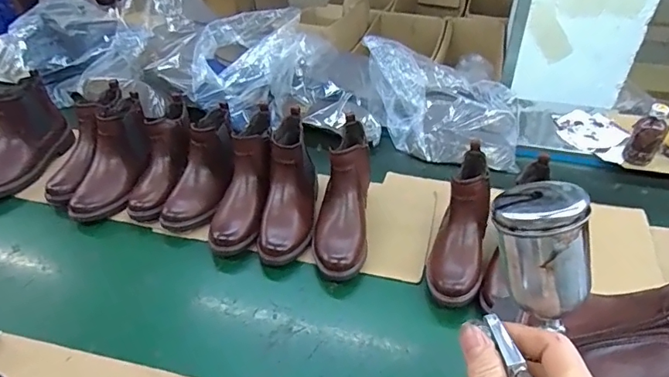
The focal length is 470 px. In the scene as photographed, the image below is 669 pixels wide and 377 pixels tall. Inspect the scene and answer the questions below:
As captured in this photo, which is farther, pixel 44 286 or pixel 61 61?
pixel 61 61

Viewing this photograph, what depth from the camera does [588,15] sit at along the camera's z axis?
1.631 meters

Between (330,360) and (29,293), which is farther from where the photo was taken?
(29,293)

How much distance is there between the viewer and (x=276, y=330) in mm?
746

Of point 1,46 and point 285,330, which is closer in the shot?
point 285,330

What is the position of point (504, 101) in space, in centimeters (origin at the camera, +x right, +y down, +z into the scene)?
(42.7, -21.7, 117.4)

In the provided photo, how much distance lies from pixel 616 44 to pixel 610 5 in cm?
14.8

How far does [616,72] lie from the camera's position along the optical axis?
173.2cm

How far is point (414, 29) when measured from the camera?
7.422 feet

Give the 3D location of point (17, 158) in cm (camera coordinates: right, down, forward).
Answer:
(-64.5, -6.1, 99.6)

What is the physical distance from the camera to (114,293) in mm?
837

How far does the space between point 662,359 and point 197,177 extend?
2.545 ft

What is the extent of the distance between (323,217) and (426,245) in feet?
0.634

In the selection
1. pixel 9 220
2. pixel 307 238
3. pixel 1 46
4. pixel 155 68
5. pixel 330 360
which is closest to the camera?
pixel 330 360

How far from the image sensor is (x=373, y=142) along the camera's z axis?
1.081 meters

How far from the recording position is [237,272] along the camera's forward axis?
2.732 feet

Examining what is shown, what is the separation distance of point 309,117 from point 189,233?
0.385 m

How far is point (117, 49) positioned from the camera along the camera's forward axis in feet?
4.102

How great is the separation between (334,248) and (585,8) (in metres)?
1.394

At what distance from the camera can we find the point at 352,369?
2.243 feet

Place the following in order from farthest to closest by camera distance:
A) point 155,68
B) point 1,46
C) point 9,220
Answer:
point 1,46, point 155,68, point 9,220

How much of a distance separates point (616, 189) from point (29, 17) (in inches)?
59.98

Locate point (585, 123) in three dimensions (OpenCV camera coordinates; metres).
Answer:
(0.598, -0.154, 1.106)
